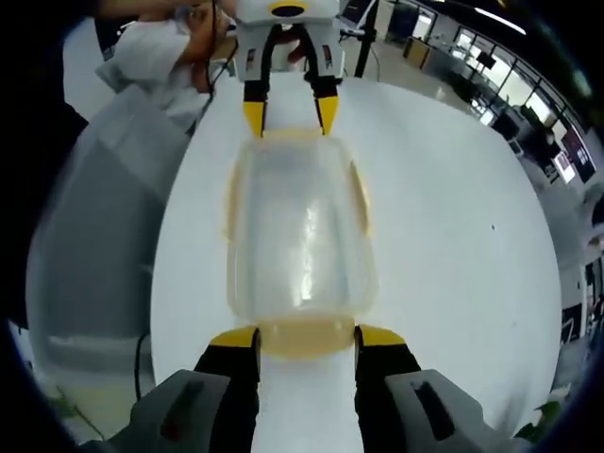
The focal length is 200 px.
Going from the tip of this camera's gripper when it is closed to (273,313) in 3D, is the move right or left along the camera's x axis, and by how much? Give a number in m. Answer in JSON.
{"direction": "left", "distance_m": 0.040}

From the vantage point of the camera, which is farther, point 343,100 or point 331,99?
point 343,100

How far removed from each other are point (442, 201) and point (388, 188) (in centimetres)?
11.0

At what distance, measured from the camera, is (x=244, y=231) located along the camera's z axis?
0.671 feet

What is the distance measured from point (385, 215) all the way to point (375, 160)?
0.10 metres

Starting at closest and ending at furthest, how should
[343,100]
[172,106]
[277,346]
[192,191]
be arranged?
[277,346]
[192,191]
[343,100]
[172,106]

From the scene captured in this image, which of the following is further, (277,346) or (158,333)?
(158,333)

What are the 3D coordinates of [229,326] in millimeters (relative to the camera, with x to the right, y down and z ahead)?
(-84, 104, 194)

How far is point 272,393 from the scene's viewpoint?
6.51 inches

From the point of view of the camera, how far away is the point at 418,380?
4.8cm

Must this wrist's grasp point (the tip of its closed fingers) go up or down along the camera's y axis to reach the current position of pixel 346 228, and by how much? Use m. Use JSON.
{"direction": "up", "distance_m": 0.059}

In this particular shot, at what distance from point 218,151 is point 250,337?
0.975 feet

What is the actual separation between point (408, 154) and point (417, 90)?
3084mm

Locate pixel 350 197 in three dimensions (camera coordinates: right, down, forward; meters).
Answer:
(0.054, -0.041, 0.229)

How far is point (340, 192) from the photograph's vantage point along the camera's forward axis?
23.0 centimetres

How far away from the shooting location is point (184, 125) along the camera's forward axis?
563 millimetres

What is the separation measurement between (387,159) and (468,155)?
0.30 meters

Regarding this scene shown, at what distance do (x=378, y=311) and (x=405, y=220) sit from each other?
134 millimetres

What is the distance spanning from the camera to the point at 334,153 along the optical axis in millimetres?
261

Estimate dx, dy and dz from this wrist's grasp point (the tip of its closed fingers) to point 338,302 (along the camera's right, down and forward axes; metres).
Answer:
(0.020, 0.011, 0.052)

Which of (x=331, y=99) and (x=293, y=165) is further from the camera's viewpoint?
(x=293, y=165)

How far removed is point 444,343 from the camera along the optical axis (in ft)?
0.63

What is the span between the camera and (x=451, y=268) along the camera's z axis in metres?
0.23

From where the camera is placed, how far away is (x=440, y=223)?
10.40 inches

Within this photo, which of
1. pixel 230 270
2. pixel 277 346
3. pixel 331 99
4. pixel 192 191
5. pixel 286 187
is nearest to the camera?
pixel 277 346

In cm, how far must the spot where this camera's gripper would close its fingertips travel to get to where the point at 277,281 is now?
6.6

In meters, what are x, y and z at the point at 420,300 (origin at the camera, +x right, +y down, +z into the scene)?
(0.148, 0.088, 0.216)
